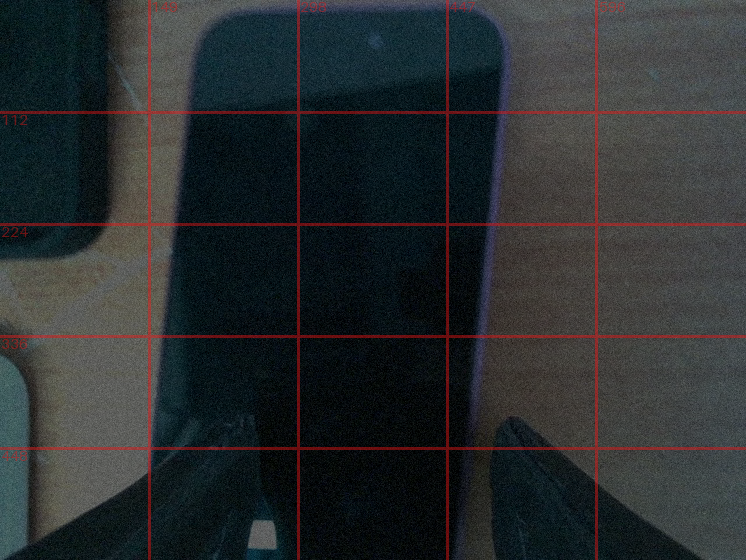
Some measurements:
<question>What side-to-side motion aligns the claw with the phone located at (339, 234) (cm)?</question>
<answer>left: 0.9 cm</answer>
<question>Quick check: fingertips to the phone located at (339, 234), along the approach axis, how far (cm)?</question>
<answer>around 2.0 cm</answer>
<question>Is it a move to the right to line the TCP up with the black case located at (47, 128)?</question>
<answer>no</answer>
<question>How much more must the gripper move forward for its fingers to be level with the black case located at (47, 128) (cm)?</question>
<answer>around 4.8 cm</answer>
